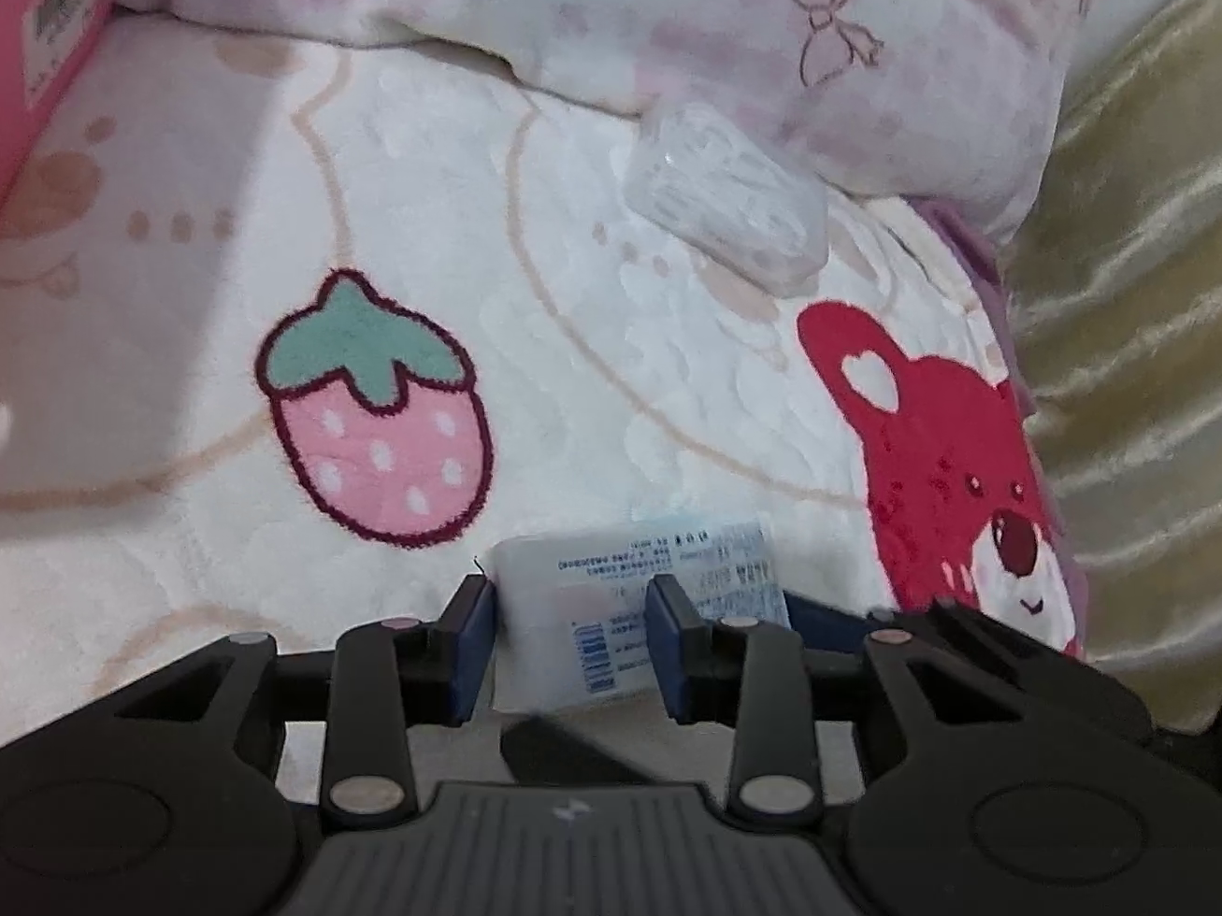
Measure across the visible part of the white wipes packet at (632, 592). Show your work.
Physical span ≈ 3.9 cm
Opposite edges: (624, 526), (644, 690)
Apparent span = √((644 - 624)² + (690 - 526)²) = 165 px
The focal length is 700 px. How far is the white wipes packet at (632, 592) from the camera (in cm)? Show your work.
Distance = focal length × physical span / apparent span = 700 × 3.9 / 165 = 16.5 cm
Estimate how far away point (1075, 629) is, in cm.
29.6
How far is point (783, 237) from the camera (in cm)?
28.0
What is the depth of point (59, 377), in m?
0.146
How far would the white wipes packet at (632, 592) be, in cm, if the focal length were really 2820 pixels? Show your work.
Distance = focal length × physical span / apparent span = 2820 × 3.9 / 165 = 66.7 cm
